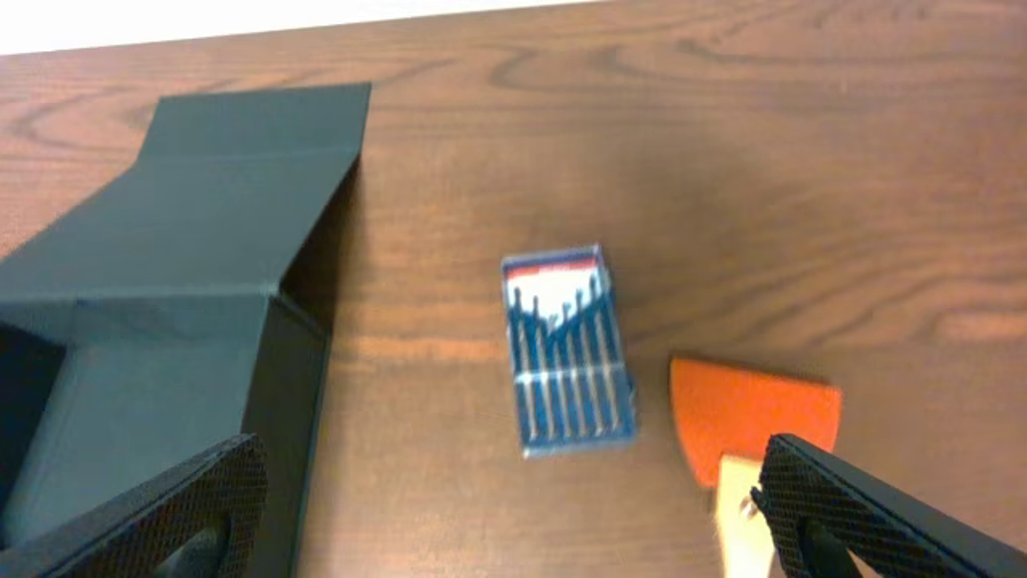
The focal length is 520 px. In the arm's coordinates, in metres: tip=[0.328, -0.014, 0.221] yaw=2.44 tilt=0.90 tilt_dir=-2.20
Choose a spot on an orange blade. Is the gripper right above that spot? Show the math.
Orange blade: at (740, 407)
Where the gripper would land: (545, 529)
Error right in the picture ≈ 0.117 m
Error up in the picture ≈ 0.066 m
Picture right, in the arm's axes = (cos(yaw), sin(yaw)) = (cos(2.44), sin(2.44)) = (-0.764, 0.645)
Picture up, in the arm's axes = (-sin(yaw), cos(yaw)) = (-0.645, -0.764)
Move = error right × picture right + error up × picture up = 0.117 × (-0.764, 0.645) + 0.066 × (-0.645, -0.764) = (-0.132, 0.025) m
Target = tip + move = (0.328, -0.014) + (-0.132, 0.025) = (0.196, 0.011) m
Distance to move = √((-0.132)² + 0.025²) = 0.134 m
Lined up (within 0.02 m)? 0.134 ≥ 0.02, so no
